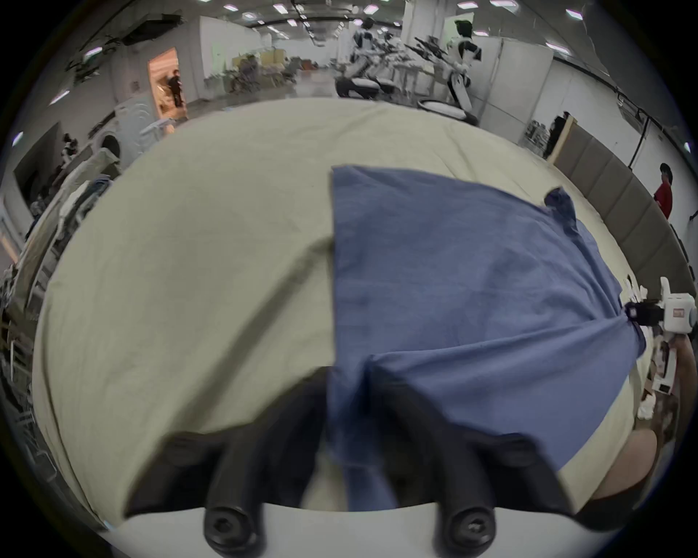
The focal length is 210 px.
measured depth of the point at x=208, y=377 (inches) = 4.2
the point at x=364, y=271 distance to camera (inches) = 6.2
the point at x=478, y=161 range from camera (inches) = 13.5
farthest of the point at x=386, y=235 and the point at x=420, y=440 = point at x=386, y=235
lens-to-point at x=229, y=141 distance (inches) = 12.3
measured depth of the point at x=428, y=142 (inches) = 14.0
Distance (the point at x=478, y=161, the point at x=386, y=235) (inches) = 14.5
